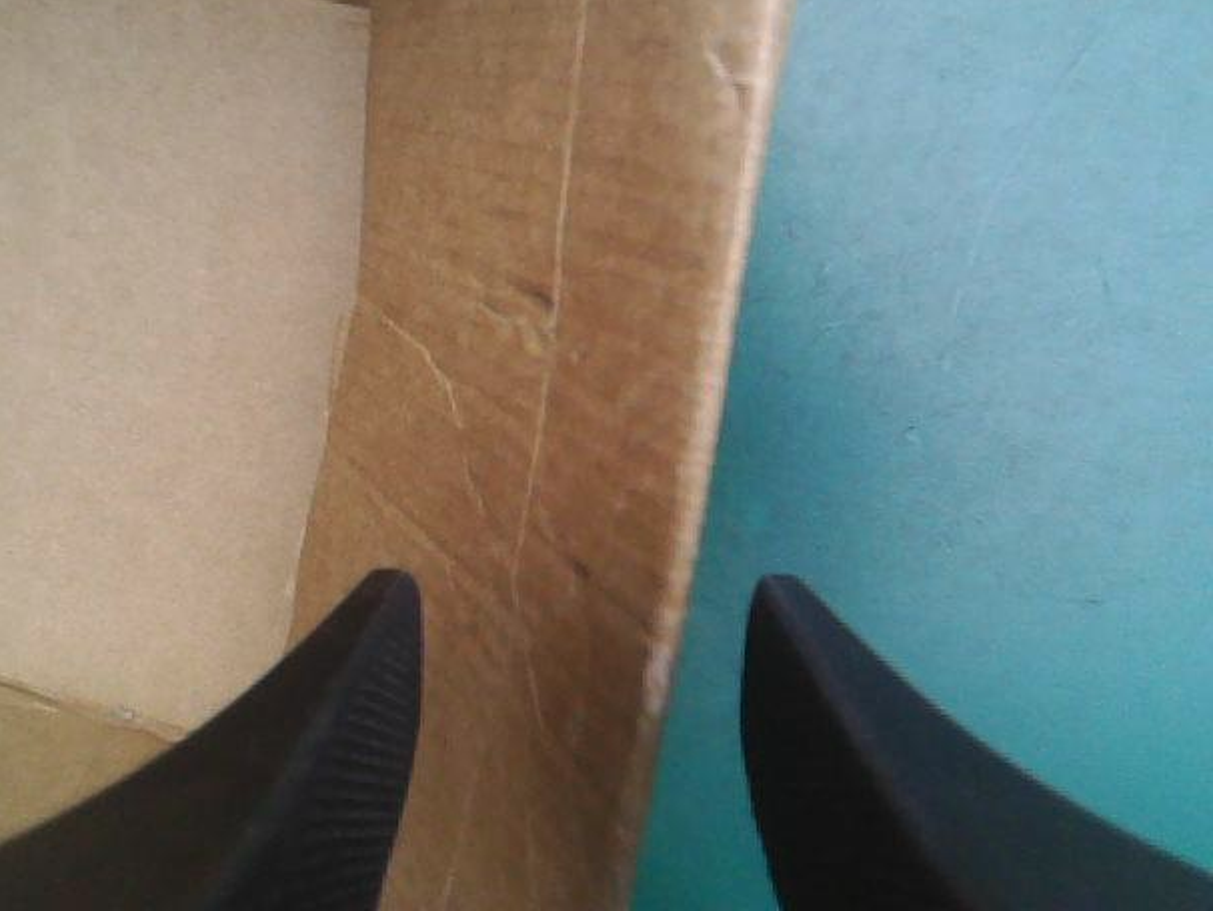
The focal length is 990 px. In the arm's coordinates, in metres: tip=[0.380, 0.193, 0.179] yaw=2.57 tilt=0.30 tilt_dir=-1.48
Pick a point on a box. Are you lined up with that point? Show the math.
Box: pixel (201, 425)
Going straight down, the gripper lands at: (581, 643)
Error right in the picture ~ -0.098 m
Error up in the picture ~ 0.010 m
Picture right, in the arm's axes = (cos(yaw), sin(yaw)) = (cos(2.57), sin(2.57)) = (-0.841, 0.541)
Picture up, in the arm's axes = (-sin(yaw), cos(yaw)) = (-0.541, -0.841)
Move = error right * picture right + error up * picture up = -0.098 * (-0.841, 0.541) + 0.010 * (-0.541, -0.841) = (0.077, -0.061) m
Target = tip + move = (0.380, 0.193) + (0.077, -0.061) = (0.457, 0.132) m
Distance to move = sqrt(0.077**2 + (-0.061)**2) = 0.098 m
Lined up (within 0.02 m)? 0.098 >= 0.02, so no
